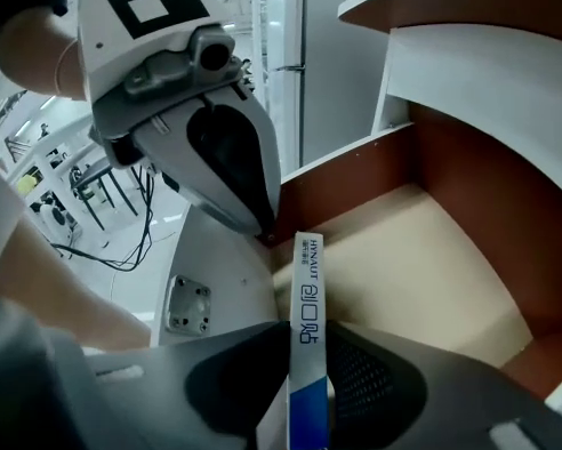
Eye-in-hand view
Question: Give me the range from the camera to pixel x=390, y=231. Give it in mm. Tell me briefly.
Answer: The camera is 211 mm from pixel x=390, y=231.

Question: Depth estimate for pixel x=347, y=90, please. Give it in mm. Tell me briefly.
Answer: Maybe 444 mm.

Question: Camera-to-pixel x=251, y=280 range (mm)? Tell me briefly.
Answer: That's 214 mm.

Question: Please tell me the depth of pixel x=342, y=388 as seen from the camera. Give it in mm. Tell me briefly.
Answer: Approximately 68 mm.

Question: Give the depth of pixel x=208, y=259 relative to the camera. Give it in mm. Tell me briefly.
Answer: 167 mm or so.

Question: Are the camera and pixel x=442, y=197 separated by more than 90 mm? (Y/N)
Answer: Y.

